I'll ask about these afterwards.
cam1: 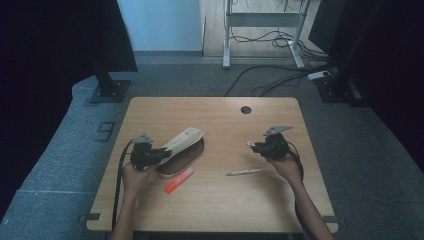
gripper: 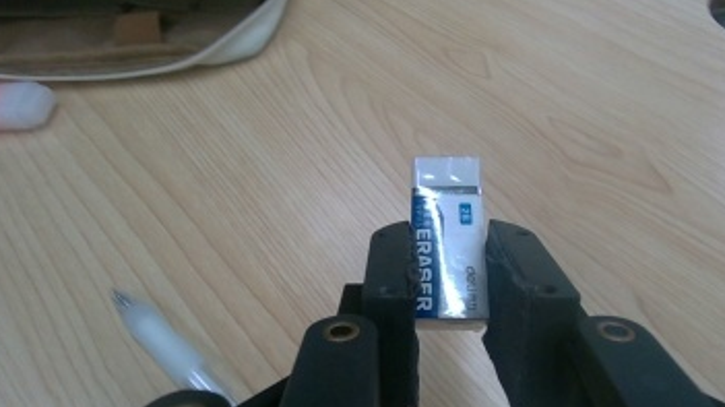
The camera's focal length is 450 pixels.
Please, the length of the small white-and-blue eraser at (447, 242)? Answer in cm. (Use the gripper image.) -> 3.7 cm
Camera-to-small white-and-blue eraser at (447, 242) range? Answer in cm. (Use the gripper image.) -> 9.3 cm
